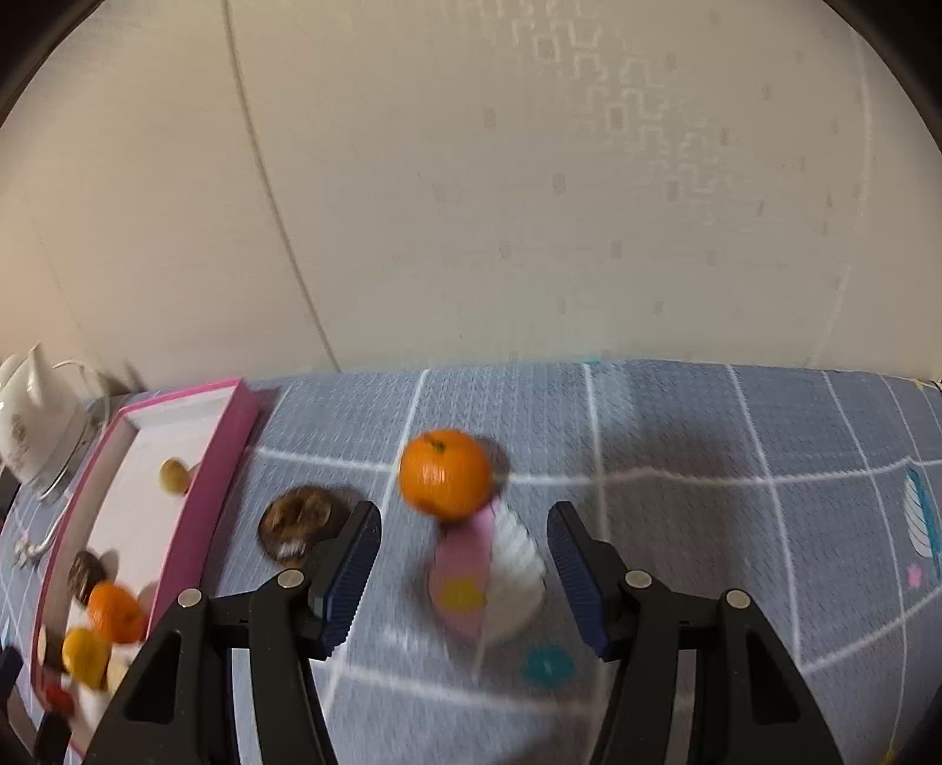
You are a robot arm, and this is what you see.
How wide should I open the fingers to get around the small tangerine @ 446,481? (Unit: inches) Maybe 1.7 in.
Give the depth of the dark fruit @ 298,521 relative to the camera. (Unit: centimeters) It's 14.2 cm away.
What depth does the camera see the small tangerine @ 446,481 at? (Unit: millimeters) Around 144 mm.
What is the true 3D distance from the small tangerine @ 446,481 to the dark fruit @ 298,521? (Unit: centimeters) ~6.8 cm
